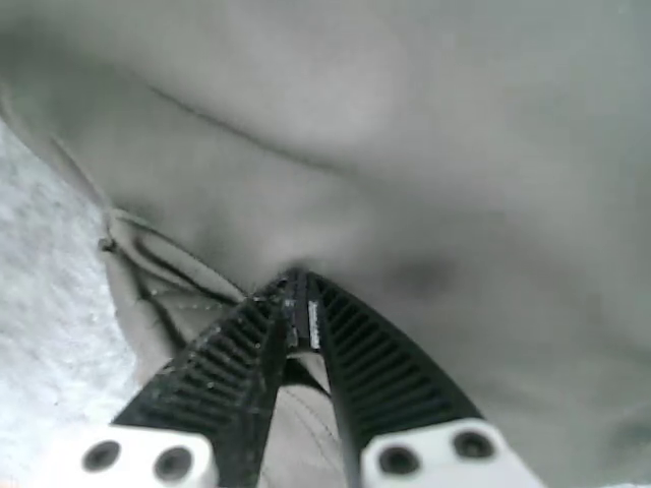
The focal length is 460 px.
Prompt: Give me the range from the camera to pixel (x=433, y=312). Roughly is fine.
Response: approximately 13 cm

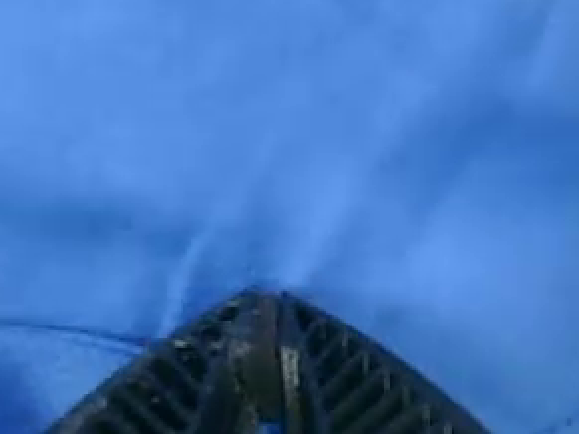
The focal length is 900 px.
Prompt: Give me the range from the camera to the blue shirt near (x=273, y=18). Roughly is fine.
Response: approximately 13 cm

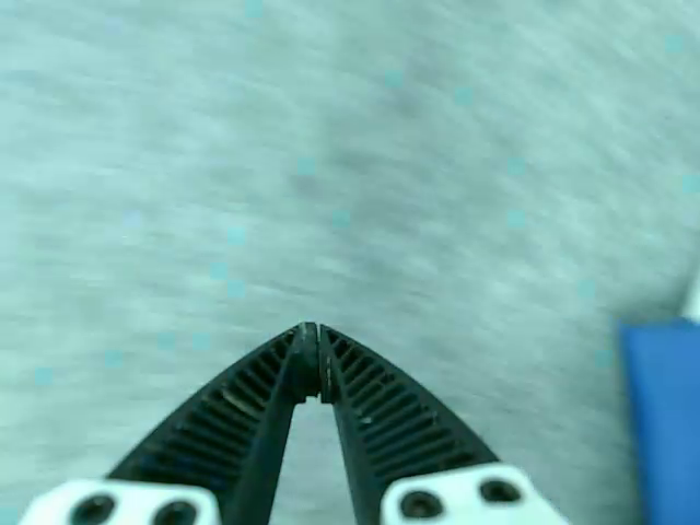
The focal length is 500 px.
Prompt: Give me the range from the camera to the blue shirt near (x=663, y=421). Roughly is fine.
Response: approximately 21 cm

